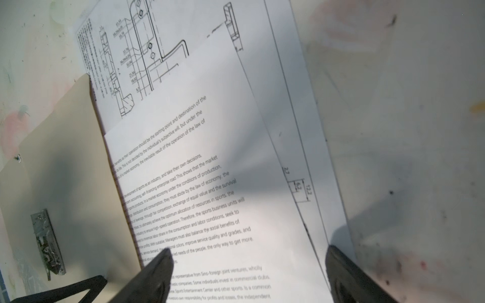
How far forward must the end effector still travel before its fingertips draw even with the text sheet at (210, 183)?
0.045 metres

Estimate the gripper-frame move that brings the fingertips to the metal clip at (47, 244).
Left by 0.327 metres / down by 0.158 metres / forward by 0.133 metres

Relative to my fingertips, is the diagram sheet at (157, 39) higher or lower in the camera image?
Higher

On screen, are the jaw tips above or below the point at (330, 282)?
Above

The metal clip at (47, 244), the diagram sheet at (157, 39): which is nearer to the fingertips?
The diagram sheet

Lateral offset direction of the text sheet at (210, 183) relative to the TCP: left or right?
Left

